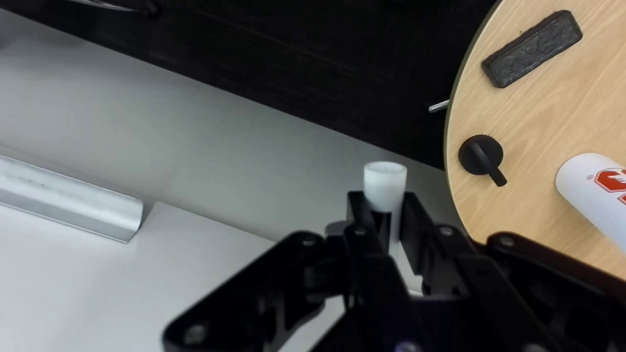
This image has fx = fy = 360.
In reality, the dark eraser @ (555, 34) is 2 in wide.
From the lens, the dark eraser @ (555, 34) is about 20 in away.
